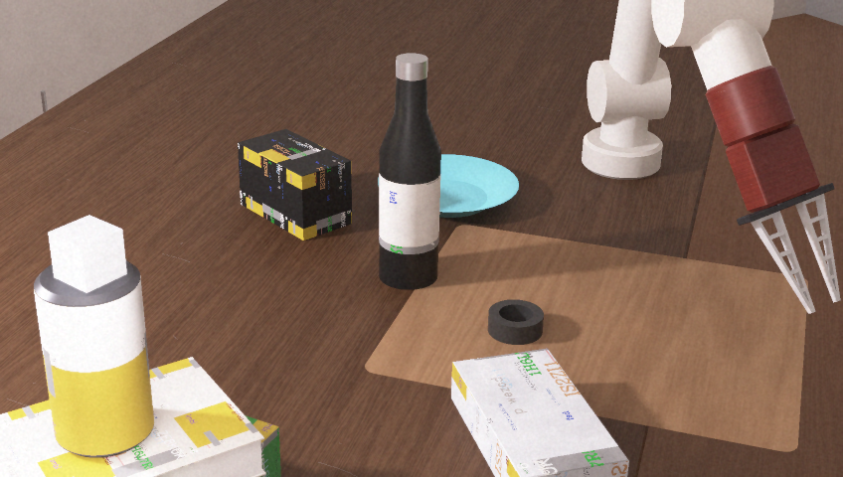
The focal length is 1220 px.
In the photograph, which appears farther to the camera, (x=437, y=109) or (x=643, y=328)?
(x=437, y=109)

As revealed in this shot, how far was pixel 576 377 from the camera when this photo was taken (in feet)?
3.547

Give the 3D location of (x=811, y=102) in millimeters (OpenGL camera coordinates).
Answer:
(1271, 442, -3973)

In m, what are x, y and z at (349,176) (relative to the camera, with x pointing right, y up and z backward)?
(-0.078, 0.067, -1.320)

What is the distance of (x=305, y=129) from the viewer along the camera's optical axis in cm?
159.6

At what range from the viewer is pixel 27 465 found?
797 millimetres

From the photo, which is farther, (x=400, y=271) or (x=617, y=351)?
(x=400, y=271)

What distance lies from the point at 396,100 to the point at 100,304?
0.468 metres

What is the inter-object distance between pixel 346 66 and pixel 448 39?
0.693ft

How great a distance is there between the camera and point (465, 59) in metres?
1.868

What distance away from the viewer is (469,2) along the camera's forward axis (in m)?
2.149

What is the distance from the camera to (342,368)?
3.567 ft

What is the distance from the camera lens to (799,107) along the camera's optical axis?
392.9 centimetres

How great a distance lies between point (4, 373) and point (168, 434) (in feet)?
1.010

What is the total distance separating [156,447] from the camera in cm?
81.7

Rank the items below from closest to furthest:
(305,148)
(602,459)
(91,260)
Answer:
1. (91,260)
2. (602,459)
3. (305,148)

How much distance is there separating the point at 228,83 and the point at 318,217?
19.99 inches
